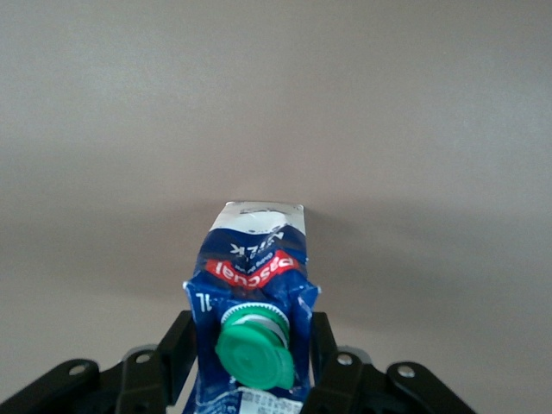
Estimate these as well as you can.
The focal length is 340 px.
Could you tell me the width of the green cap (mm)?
29
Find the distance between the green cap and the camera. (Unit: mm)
129
